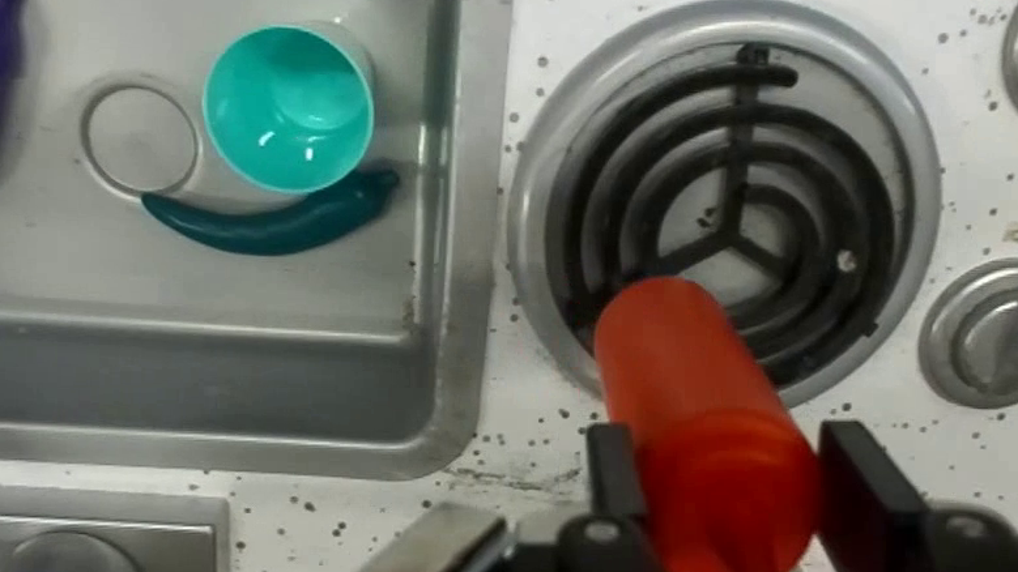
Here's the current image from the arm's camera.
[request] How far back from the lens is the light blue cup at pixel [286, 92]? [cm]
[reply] Maybe 29 centimetres.
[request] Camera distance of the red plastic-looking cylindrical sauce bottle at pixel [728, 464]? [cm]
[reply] Roughly 16 centimetres.
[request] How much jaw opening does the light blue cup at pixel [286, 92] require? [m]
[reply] My estimate is 0.05 metres.
